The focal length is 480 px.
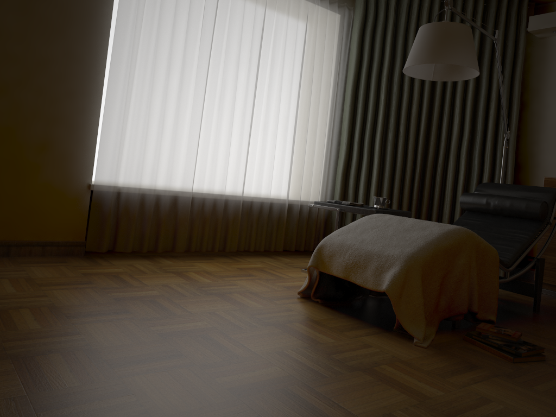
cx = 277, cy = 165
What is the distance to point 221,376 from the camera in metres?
1.55

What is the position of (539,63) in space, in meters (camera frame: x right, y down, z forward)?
(2.35, -0.91, 4.30)

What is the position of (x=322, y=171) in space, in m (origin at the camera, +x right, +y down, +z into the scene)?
(0.41, 0.05, 4.38)

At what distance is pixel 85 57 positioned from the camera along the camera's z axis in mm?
3121

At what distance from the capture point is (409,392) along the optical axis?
5.21 ft

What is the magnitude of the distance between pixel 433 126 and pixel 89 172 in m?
2.90

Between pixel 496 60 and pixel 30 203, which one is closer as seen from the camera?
pixel 30 203

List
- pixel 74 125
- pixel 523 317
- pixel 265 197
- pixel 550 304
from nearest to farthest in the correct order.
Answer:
1. pixel 523 317
2. pixel 74 125
3. pixel 550 304
4. pixel 265 197

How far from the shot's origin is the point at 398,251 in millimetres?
2283

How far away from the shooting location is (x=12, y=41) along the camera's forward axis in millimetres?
2864

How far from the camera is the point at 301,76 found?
162 inches

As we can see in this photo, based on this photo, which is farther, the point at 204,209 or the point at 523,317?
the point at 204,209

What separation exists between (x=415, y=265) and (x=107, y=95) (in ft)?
7.17

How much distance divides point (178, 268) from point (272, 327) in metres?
1.18

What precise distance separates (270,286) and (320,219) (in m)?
1.55

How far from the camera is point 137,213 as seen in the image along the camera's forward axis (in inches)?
129

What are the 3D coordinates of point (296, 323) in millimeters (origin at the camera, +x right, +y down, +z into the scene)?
(84, 729, 2213)

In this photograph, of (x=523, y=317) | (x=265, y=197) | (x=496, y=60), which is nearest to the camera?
(x=523, y=317)

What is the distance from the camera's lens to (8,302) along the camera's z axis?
2.06m

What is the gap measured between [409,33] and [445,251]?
2.59m

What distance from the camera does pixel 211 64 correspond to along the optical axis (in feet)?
11.9

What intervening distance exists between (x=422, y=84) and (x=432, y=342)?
2.78m

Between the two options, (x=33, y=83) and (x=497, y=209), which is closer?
(x=33, y=83)
